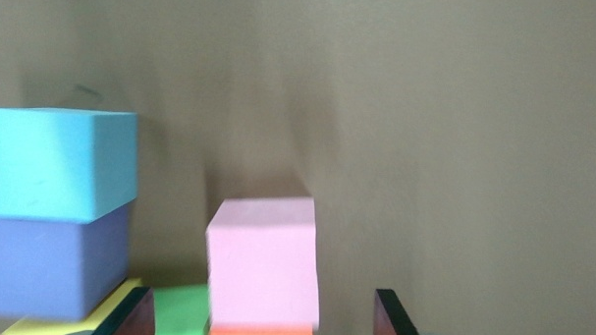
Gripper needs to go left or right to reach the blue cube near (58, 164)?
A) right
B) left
B
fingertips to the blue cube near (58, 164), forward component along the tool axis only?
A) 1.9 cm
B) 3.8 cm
B
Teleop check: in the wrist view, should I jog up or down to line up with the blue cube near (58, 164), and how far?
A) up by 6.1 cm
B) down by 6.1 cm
A
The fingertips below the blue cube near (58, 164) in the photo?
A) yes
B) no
A
